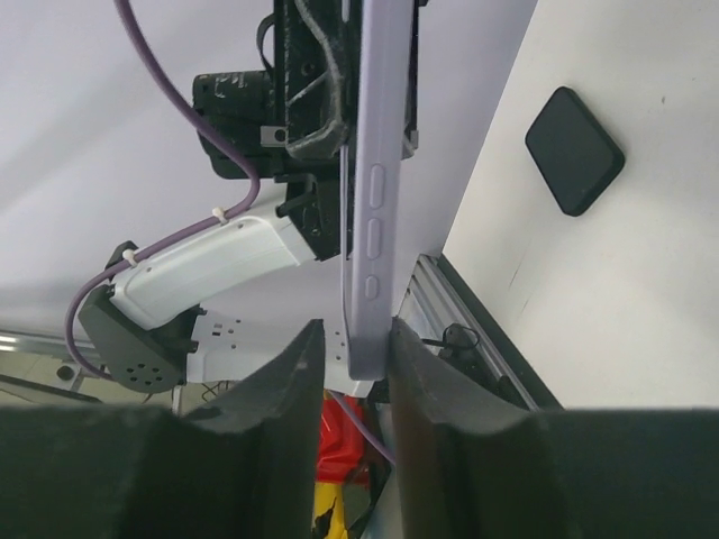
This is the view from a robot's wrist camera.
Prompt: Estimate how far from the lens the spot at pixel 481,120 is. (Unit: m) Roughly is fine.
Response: About 0.71 m.

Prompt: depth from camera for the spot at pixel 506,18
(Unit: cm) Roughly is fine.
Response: About 64 cm.

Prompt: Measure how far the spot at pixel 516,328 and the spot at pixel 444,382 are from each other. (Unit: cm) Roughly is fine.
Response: About 44 cm.

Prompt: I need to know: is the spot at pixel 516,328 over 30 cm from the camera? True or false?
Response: True.

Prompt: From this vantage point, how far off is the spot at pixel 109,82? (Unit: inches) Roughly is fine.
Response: About 24 in.

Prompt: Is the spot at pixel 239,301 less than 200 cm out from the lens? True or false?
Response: True.

